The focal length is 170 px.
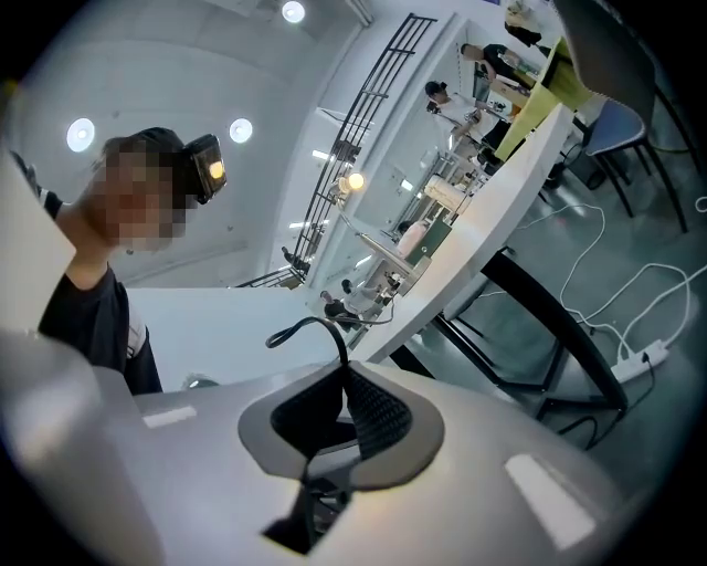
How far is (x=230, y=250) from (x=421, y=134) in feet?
22.46

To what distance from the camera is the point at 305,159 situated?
15.742 feet

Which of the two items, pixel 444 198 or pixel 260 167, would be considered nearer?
pixel 444 198

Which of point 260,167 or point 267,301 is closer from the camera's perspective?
point 267,301

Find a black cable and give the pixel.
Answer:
(330, 332)

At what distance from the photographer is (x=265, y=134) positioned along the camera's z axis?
3.40m

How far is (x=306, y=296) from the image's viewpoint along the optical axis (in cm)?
503.0

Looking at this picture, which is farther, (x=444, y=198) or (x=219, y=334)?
(x=219, y=334)

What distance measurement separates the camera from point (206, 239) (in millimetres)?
4287

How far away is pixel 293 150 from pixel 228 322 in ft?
14.16

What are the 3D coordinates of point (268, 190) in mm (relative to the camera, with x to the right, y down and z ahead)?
(-2427, -2676, 4431)

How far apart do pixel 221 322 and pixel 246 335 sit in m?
0.36

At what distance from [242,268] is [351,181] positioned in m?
7.23

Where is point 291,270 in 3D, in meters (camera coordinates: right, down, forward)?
(-1.875, -0.289, 5.207)

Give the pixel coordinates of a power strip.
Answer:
(643, 356)

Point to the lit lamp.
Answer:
[354,181]

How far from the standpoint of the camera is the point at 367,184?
3023 mm

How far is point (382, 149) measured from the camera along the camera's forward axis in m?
2.61

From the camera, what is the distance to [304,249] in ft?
16.40

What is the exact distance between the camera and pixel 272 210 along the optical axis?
480.1cm
